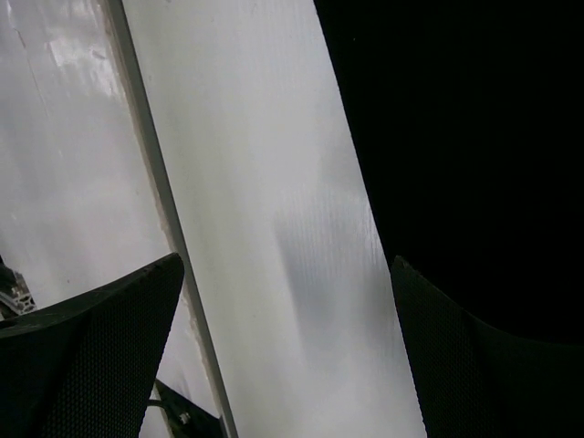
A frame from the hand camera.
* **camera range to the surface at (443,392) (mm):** 94
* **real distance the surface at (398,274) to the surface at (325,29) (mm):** 102
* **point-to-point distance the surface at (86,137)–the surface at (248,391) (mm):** 252
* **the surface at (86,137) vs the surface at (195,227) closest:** surface at (195,227)
